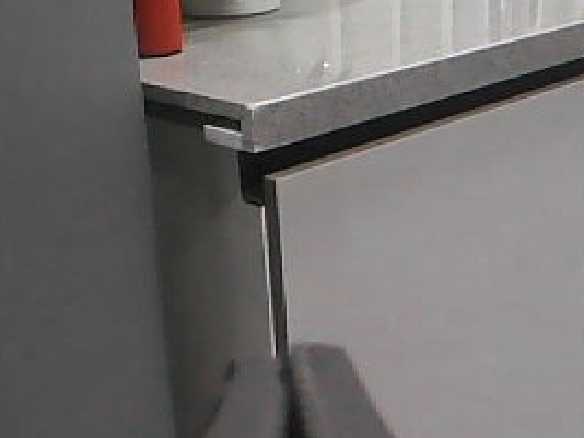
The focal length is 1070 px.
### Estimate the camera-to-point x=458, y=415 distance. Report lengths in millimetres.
1211 millimetres

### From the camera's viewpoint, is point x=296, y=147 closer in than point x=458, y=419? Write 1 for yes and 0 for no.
1

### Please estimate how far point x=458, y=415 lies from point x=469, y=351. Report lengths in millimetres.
72 millimetres

